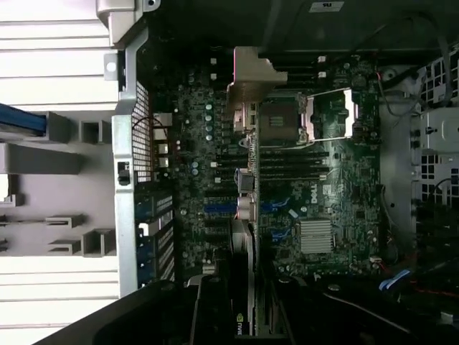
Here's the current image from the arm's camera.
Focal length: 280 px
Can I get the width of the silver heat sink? About 0.044 m, judging by the image.
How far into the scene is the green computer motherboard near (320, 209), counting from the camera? The depth is 0.391 m.
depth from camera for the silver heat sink Its depth is about 0.386 m.
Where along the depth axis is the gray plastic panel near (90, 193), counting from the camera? It's 0.405 m away.
